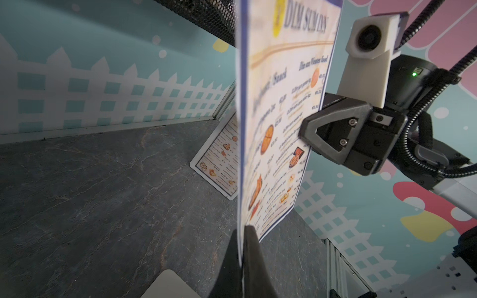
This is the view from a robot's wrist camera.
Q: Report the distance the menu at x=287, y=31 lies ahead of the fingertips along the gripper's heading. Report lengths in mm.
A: about 25 millimeters
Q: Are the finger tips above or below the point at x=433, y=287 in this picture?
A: above
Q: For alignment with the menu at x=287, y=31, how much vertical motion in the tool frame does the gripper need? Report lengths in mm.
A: 97 millimeters up
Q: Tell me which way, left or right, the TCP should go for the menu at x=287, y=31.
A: right
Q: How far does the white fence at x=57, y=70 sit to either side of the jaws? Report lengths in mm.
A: 320 millimeters left
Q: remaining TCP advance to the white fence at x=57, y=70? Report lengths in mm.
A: about 251 millimeters
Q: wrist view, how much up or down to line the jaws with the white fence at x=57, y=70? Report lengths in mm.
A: 65 millimeters up
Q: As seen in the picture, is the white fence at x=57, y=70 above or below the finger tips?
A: above
